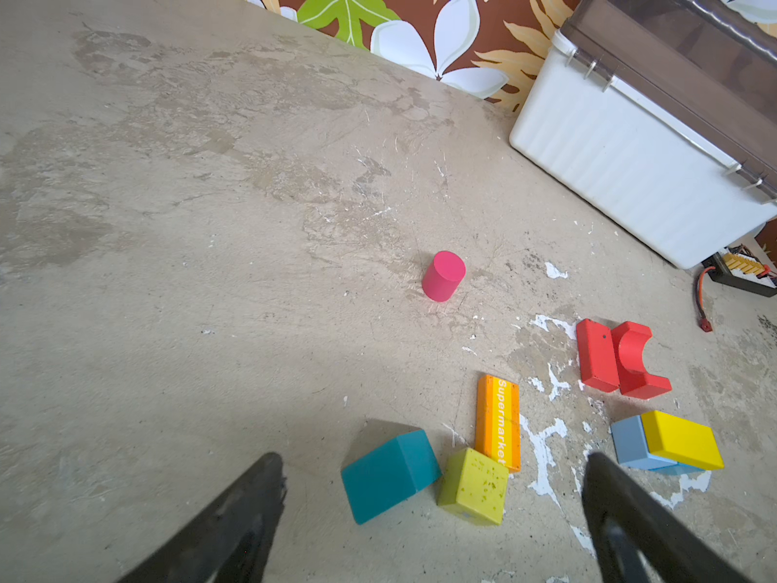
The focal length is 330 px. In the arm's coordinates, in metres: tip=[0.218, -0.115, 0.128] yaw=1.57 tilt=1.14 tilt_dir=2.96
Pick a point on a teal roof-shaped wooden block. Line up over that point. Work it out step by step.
Teal roof-shaped wooden block: pixel (389, 474)
Where the gripper would land: (354, 513)
Error right in the picture ≈ 0.014 m
Error up in the picture ≈ 0.017 m
Picture right, in the arm's axes = (cos(yaw), sin(yaw)) = (cos(1.57), sin(1.57)) = (0.001, 1.000)
Picture up, in the arm's axes = (-sin(yaw), cos(yaw)) = (-1.000, 0.001)
Move = error right × picture right + error up × picture up = 0.014 × (0.001, 1.000) + 0.017 × (-1.000, 0.001) = (-0.017, 0.014) m
Target = tip + move = (0.218, -0.115) + (-0.017, 0.014) = (0.201, -0.101) m
Distance to move = √((-0.017)² + 0.014²) = 0.022 m
Lined up already (within 0.02 m)? 0.022 ≥ 0.02, so no
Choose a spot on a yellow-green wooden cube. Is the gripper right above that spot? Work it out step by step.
Yellow-green wooden cube: pixel (474, 487)
Where the gripper would land: (354, 513)
Error right in the picture ≈ 0.062 m
Error up in the picture ≈ 0.011 m
Picture right, in the arm's axes = (cos(yaw), sin(yaw)) = (cos(1.57), sin(1.57)) = (0.001, 1.000)
Picture up, in the arm's axes = (-sin(yaw), cos(yaw)) = (-1.000, 0.001)
Move = error right × picture right + error up × picture up = 0.062 × (0.001, 1.000) + 0.011 × (-1.000, 0.001) = (-0.011, 0.062) m
Target = tip + move = (0.218, -0.115) + (-0.011, 0.062) = (0.207, -0.053) m
Distance to move = √((-0.011)² + 0.062²) = 0.063 m
Lined up (within 0.02 m)? 0.063 ≥ 0.02, so no
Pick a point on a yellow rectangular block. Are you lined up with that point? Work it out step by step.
Yellow rectangular block: pixel (682, 438)
Where the gripper would land: (354, 513)
Error right in the picture ≈ 0.232 m
Error up in the picture ≈ 0.044 m
Picture right, in the arm's axes = (cos(yaw), sin(yaw)) = (cos(1.57), sin(1.57)) = (0.001, 1.000)
Picture up, in the arm's axes = (-sin(yaw), cos(yaw)) = (-1.000, 0.001)
Move = error right × picture right + error up × picture up = 0.232 × (0.001, 1.000) + 0.044 × (-1.000, 0.001) = (-0.044, 0.232) m
Target = tip + move = (0.218, -0.115) + (-0.044, 0.232) = (0.174, 0.117) m
Distance to move = √((-0.044)² + 0.232²) = 0.236 m
Lined up (within 0.02 m)? 0.236 ≥ 0.02, so no
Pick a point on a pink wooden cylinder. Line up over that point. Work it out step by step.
Pink wooden cylinder: pixel (444, 276)
Where the gripper would land: (354, 513)
Error right in the picture ≈ 0.047 m
Error up in the picture ≈ 0.150 m
Picture right, in the arm's axes = (cos(yaw), sin(yaw)) = (cos(1.57), sin(1.57)) = (0.001, 1.000)
Picture up, in the arm's axes = (-sin(yaw), cos(yaw)) = (-1.000, 0.001)
Move = error right × picture right + error up × picture up = 0.047 × (0.001, 1.000) + 0.150 × (-1.000, 0.001) = (-0.150, 0.047) m
Target = tip + move = (0.218, -0.115) + (-0.150, 0.047) = (0.068, -0.068) m
Distance to move = √((-0.150)² + 0.047²) = 0.157 m
Lined up already (within 0.02 m)? 0.157 ≥ 0.02, so no
